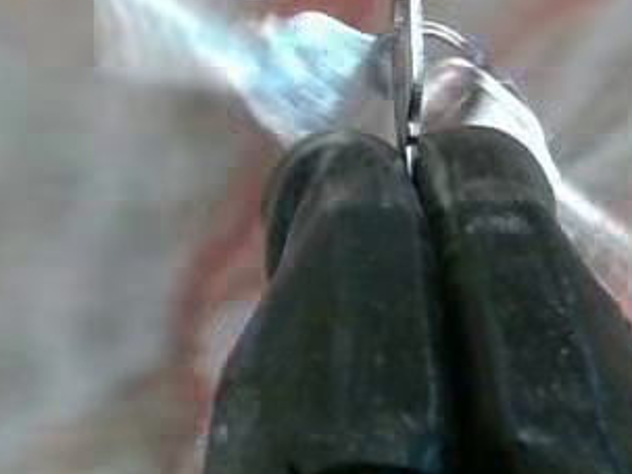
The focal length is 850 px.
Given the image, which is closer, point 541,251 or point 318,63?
point 541,251

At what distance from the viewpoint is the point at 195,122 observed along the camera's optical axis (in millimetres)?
140

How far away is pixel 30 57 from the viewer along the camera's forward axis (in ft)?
0.412

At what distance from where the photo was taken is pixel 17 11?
120mm

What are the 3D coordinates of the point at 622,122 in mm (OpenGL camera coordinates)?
(67, 25, -180)

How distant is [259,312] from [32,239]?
0.093m

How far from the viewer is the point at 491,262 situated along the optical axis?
0.065 metres

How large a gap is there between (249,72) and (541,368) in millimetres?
89

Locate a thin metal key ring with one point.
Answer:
[407, 42]

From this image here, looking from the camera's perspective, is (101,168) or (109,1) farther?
(101,168)

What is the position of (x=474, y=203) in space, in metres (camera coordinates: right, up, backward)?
(0.013, 0.003, -0.071)

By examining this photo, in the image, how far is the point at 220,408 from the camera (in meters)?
0.065

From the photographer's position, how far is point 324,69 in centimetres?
13.9

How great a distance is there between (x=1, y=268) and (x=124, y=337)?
31 mm

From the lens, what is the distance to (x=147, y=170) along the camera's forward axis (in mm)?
145

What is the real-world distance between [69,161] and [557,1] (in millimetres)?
93

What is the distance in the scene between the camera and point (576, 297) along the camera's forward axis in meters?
0.064

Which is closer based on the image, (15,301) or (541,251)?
(541,251)
